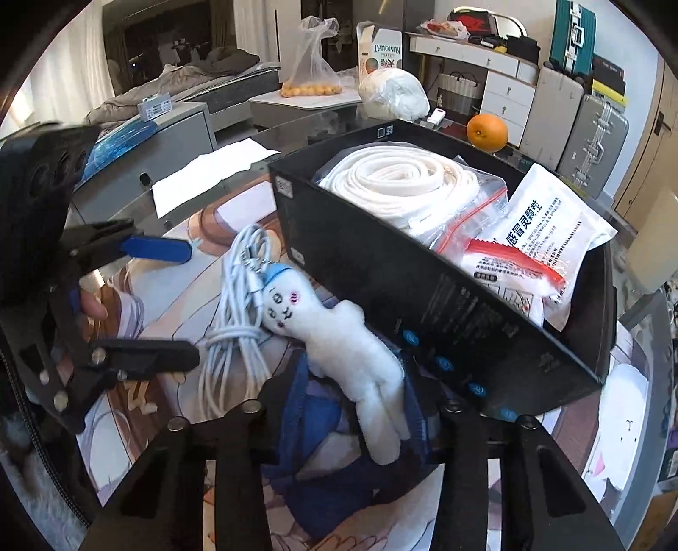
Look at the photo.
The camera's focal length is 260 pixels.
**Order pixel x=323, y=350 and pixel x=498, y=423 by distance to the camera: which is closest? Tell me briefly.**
Looks like pixel x=498, y=423.

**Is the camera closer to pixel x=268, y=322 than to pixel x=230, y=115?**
Yep.

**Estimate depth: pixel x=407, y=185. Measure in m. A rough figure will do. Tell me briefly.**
Somewhere near 0.12 meters.

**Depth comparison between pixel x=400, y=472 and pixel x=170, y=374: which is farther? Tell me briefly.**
It's pixel x=170, y=374.

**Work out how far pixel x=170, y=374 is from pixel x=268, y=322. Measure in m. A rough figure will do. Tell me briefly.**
Around 0.08 meters.

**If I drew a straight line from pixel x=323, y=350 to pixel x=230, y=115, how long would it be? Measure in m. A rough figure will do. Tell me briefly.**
~1.82 meters

